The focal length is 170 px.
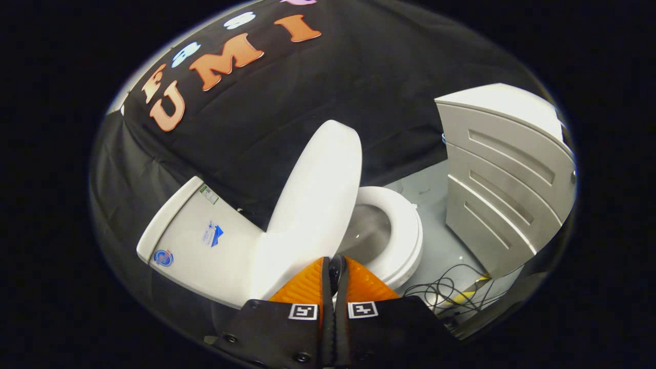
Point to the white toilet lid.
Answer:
[312,200]

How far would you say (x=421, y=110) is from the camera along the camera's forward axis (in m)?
0.876

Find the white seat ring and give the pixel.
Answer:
[405, 231]

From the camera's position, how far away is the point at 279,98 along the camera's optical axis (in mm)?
731

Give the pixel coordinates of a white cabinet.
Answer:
(507, 175)

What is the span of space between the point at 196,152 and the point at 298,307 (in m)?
1.202

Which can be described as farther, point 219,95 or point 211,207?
point 219,95

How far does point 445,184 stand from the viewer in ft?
2.784

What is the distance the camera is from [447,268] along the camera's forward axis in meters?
0.463

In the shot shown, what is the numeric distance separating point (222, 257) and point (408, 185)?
1044mm

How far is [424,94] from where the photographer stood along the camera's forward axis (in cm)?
79.6

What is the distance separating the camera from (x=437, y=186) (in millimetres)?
866

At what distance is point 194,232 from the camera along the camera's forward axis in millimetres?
309

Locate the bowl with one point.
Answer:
(366, 231)

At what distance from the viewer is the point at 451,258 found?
1.603ft

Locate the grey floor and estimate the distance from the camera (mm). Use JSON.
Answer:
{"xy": [435, 189], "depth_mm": 858}

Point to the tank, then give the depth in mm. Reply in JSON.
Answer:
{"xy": [205, 246], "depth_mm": 317}

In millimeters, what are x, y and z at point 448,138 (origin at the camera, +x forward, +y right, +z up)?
(355, 312, 166)

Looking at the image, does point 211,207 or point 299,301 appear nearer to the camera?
point 299,301

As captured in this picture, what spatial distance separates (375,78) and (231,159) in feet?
3.390

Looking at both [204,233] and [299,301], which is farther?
[204,233]

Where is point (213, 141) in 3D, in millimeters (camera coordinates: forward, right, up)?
(792, -726, 352)

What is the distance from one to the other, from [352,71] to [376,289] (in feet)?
3.386
